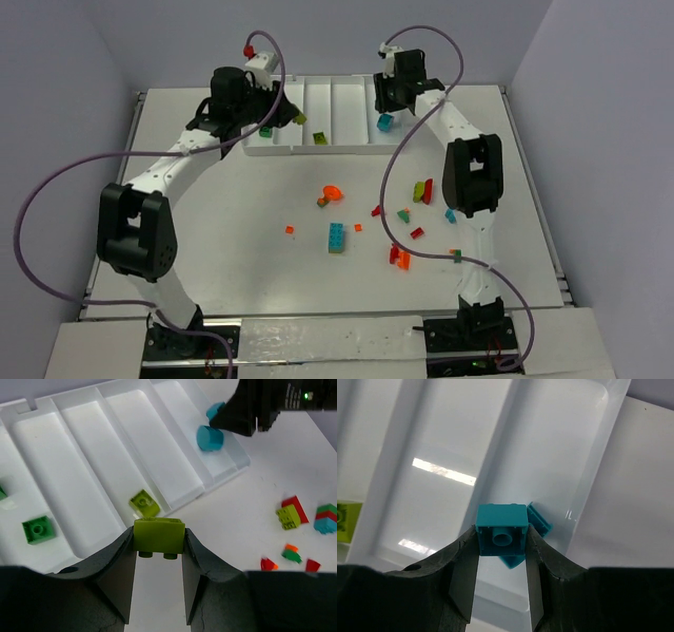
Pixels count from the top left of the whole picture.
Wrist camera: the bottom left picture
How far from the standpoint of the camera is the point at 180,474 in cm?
40.3

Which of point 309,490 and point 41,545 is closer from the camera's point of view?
point 41,545

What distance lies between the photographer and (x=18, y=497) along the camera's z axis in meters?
0.311

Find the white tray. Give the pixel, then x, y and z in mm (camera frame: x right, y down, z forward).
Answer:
(58,469), at (-181, -62, 339)

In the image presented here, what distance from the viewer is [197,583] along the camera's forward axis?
7.0 cm

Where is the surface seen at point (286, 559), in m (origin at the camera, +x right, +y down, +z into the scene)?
(0.244, 0.108, 0.421)

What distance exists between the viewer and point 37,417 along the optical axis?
352 mm

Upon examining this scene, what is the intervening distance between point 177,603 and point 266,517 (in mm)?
257

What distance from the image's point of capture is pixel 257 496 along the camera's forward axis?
446 millimetres

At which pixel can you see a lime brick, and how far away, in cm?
(158, 535), 12.8 cm

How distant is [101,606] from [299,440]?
63.6cm

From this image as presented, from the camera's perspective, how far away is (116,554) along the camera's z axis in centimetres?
9.2

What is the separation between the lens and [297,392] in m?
0.245

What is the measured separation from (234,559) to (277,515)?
150mm

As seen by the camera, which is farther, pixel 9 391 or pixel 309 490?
pixel 309 490

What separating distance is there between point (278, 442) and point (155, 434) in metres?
0.321

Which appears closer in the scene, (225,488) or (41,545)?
(41,545)

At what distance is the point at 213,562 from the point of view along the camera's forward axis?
8.4cm

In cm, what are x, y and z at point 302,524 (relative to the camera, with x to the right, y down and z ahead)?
(30.6, 3.9, 46.1)
